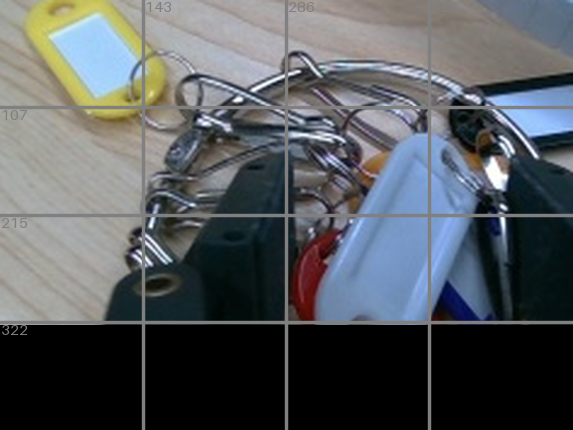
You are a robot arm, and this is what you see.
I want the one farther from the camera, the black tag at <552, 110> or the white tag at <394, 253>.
black tag
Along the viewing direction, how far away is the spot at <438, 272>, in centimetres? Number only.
8.9
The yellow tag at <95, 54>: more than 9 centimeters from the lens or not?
yep
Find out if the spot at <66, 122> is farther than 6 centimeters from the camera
yep
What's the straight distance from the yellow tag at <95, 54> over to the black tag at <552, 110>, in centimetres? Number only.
11.3
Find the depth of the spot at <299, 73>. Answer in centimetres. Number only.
13.2
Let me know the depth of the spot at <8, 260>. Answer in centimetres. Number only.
11.6
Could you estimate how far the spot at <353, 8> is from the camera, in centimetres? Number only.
14.6
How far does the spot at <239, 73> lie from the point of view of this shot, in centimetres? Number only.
13.6
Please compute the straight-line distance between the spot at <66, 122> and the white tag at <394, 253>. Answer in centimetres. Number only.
8.5
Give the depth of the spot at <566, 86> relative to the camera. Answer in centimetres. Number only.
12.6
